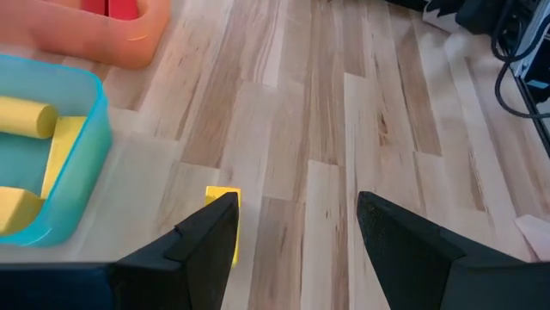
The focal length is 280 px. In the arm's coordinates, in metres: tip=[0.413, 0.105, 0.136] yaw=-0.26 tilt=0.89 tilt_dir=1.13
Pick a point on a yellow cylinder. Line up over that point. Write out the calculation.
Yellow cylinder: at (27, 116)
Going straight down, the gripper lands at: (252, 264)
Gap right in the picture ≈ -0.189 m
Gap up in the picture ≈ 0.100 m
Picture right, in the arm's axes = (cos(yaw), sin(yaw)) = (cos(-0.26), sin(-0.26)) = (0.966, -0.257)
Picture up, in the arm's axes = (-sin(yaw), cos(yaw)) = (0.257, 0.966)
Move = gap right × picture right + gap up × picture up = -0.189 × (0.966, -0.257) + 0.100 × (0.257, 0.966) = (-0.157, 0.145) m
New position = tip + move = (0.413, 0.105) + (-0.157, 0.145) = (0.256, 0.250) m
Distance to move = √((-0.157)² + 0.145²) = 0.214 m
Lined up to begin with (within 0.02 m)? 0.214 ≥ 0.02, so no
